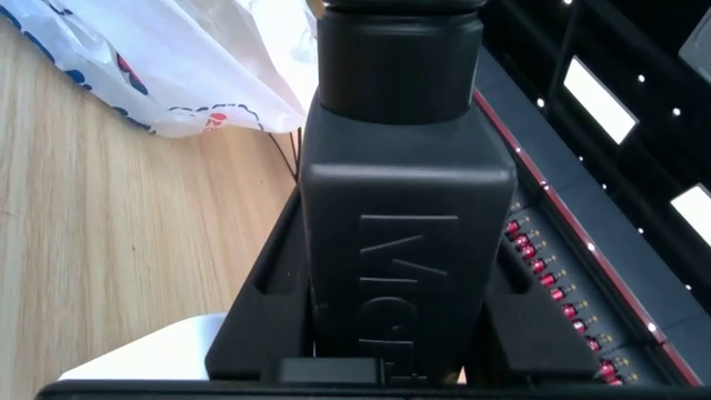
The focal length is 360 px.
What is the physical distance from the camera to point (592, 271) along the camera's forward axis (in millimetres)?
1671

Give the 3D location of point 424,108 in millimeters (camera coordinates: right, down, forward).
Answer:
(13, -17, 67)

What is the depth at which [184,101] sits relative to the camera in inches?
9.15

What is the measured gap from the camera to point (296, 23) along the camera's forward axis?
0.290 meters

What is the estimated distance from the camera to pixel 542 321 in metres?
0.074

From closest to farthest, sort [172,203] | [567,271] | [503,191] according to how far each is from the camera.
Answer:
[503,191], [172,203], [567,271]

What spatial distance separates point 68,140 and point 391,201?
184 mm

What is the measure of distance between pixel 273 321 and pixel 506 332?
0.150 feet

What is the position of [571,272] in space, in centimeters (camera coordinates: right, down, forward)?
(100.2, 32.4, 165.8)

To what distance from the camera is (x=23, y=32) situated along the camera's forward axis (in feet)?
0.570

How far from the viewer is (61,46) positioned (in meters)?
0.181

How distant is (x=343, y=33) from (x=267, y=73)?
24.6cm

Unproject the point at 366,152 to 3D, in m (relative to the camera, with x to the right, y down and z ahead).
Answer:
(0.002, -0.008, 0.062)

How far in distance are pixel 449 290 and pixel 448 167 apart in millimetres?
25

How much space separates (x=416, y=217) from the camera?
6.2cm

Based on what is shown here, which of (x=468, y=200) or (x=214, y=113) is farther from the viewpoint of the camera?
(x=214, y=113)

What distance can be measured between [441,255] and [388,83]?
0.106ft

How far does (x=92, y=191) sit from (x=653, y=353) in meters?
2.080

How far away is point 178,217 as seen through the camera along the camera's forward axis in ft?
0.723

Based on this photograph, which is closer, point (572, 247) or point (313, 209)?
point (313, 209)

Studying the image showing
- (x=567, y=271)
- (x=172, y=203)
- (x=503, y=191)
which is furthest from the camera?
(x=567, y=271)

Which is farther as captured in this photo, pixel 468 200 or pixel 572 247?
pixel 572 247

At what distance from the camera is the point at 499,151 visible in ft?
0.208
